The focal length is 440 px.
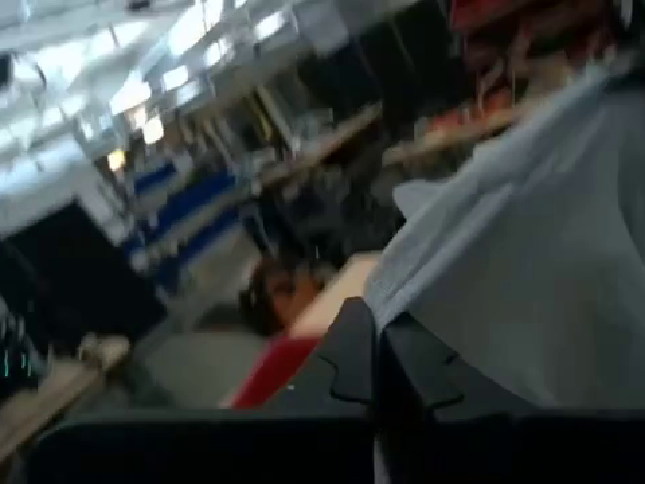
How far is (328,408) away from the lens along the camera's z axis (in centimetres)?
5.8

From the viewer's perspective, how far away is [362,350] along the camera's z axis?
0.076 m

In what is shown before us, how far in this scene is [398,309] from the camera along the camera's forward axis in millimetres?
95

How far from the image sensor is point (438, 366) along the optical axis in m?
0.068

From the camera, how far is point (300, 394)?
0.061m

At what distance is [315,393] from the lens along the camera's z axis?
6.2 cm

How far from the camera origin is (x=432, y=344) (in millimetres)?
76

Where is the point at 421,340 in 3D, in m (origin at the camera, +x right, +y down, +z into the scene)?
(0.018, 0.018, 0.078)

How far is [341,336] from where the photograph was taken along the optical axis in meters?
0.081

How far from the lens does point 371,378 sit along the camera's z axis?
0.068 meters
